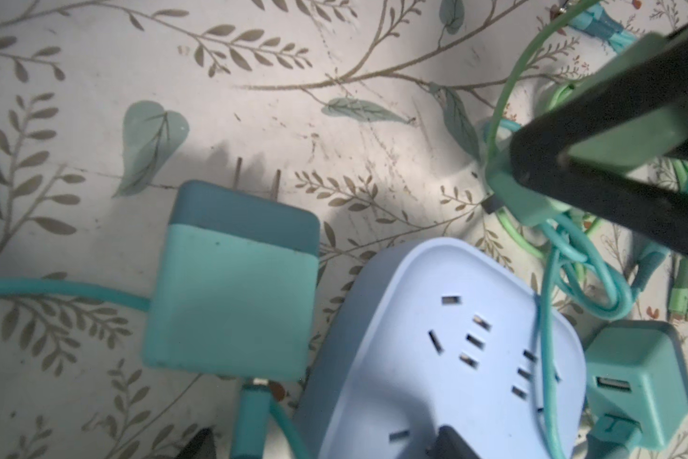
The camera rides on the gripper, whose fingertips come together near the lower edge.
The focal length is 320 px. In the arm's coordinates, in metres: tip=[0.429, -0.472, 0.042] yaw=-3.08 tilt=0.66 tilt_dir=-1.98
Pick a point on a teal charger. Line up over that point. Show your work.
Teal charger: pixel (231, 296)
Where the gripper would land: (320, 448)
Offset right in the picture ≈ -0.028 m
Offset up in the picture ≈ 0.041 m
Picture right, in the arm's axes = (cos(yaw), sin(yaw)) = (cos(-3.08), sin(-3.08)) = (-0.998, -0.062)
Picture up, in the arm's axes = (-sin(yaw), cos(yaw)) = (0.062, -0.998)
Move = offset right * picture right + offset up * picture up = -0.028 * (-0.998, -0.062) + 0.041 * (0.062, -0.998) = (0.030, -0.039) m
Target = tip + move = (0.429, -0.472) + (0.030, -0.039) = (0.459, -0.511) m
Distance to move = sqrt(0.030^2 + (-0.039)^2) = 0.049 m
Already lined up (within 0.02 m)? 0.049 >= 0.02, so no
